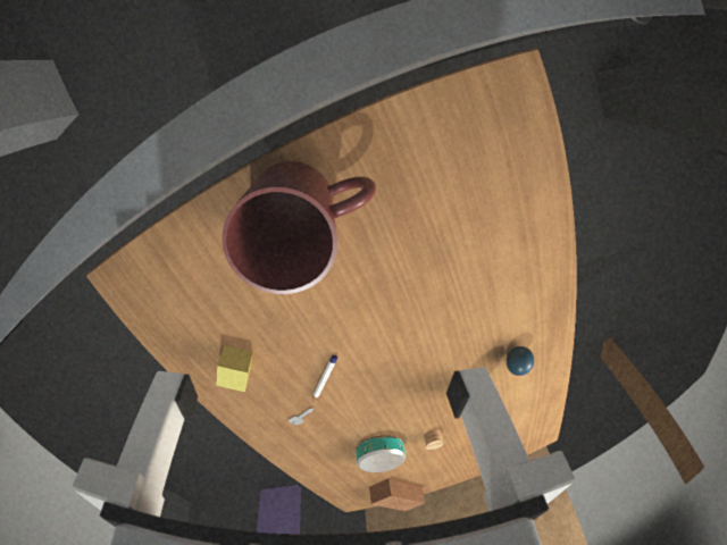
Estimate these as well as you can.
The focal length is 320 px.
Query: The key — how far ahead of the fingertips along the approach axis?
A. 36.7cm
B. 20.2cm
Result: B
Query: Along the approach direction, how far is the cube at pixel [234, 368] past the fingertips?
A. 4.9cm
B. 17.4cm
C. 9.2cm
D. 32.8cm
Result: B
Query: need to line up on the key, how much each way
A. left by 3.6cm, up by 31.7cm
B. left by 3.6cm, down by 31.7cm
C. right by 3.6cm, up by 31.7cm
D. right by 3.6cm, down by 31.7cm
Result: B
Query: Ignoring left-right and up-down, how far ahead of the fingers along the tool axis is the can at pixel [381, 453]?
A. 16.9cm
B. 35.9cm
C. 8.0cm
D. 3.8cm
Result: A
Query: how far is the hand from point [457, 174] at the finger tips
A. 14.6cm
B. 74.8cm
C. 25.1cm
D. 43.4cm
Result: C
